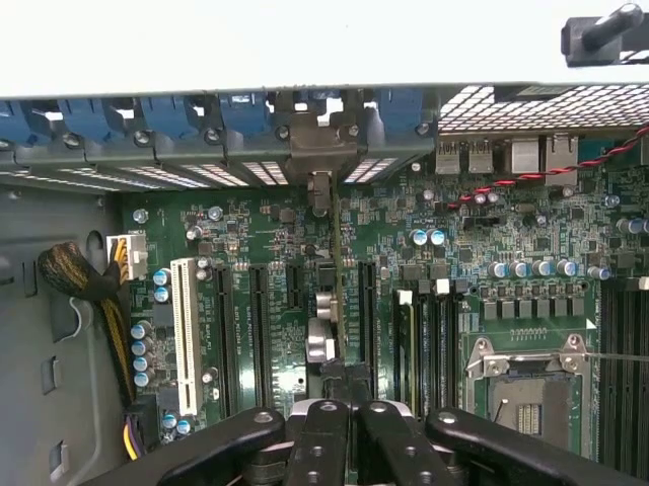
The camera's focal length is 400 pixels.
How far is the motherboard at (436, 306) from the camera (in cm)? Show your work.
True span ~ 28.0 cm
Edge pixels: (130, 308), (616, 306)
Apparent span = sqrt((616 - 130)**2 + (308 - 306)**2) = 486 px
Distance from the camera = focal length * true span / apparent span = 400 * 28.0 / 486 = 23.0 cm
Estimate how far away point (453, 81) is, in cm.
7.6
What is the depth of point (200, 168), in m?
0.141
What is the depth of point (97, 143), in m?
0.110
